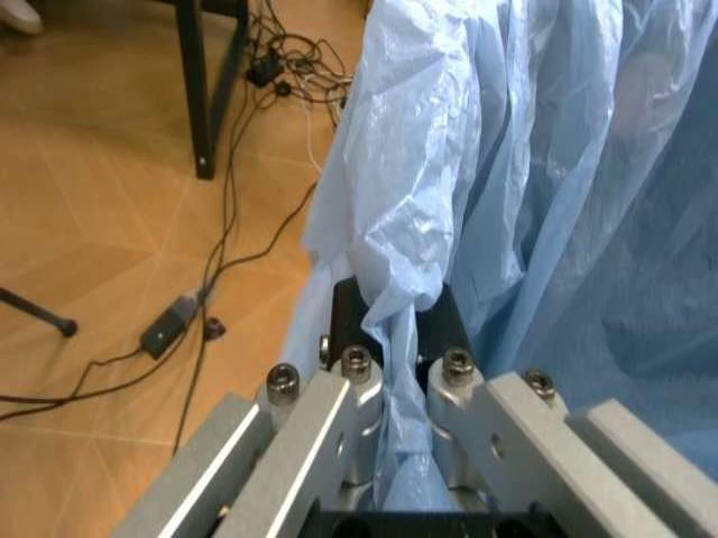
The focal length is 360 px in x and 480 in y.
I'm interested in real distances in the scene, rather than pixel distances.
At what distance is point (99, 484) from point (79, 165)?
79.4cm

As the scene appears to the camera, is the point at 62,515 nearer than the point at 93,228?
Yes

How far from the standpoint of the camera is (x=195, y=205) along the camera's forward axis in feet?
3.753

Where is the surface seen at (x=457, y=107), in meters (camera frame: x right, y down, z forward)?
(0.030, -0.038, 0.111)

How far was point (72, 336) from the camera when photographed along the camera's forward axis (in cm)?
86.9

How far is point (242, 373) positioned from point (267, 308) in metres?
0.158

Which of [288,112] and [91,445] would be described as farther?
[288,112]

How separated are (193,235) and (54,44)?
3.235ft

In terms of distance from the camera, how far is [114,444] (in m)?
0.771

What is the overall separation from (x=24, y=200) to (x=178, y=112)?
51.9 centimetres

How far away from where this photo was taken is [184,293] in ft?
3.219

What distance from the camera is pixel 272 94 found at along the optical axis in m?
1.520

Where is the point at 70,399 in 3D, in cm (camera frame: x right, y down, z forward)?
(-63.9, 21.2, 80.0)

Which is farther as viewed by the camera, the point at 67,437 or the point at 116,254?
the point at 116,254

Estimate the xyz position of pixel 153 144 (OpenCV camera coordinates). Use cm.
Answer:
(-70.6, -33.3, 124.7)

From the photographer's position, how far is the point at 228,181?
48.15 inches

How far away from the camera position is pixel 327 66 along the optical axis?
67.46 inches

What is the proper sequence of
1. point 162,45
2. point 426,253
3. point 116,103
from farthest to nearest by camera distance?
1. point 162,45
2. point 116,103
3. point 426,253

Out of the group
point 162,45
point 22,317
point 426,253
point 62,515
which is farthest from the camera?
point 162,45

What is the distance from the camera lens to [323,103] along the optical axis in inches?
61.31

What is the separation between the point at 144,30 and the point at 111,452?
1428 mm

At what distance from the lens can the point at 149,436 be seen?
79.2 centimetres

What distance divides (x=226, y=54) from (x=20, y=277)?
929 millimetres
